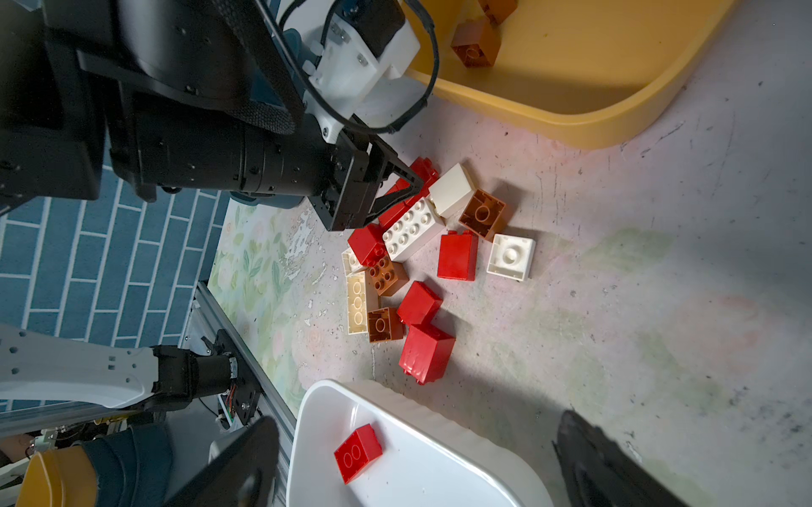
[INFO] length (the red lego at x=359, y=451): 5.2 cm
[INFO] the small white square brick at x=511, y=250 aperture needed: 3.3 cm
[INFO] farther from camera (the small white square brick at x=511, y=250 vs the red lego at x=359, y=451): the red lego
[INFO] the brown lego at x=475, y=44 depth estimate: 25.7 cm
